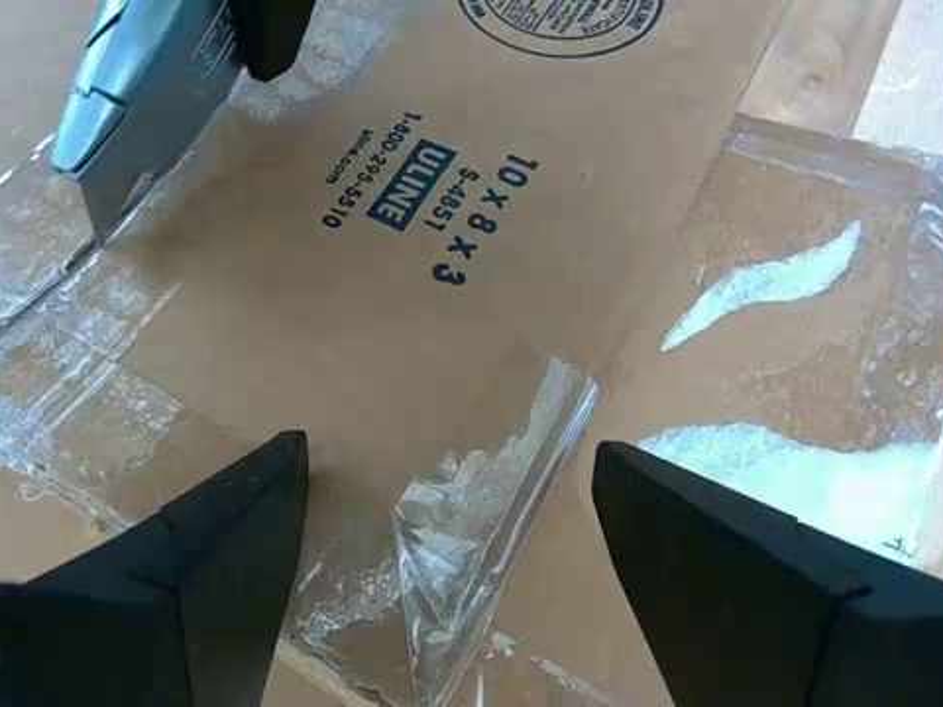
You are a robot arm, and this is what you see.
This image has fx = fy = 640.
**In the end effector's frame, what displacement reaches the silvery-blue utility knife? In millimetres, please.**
48 millimeters to the left, 69 millimeters up, 30 millimeters forward

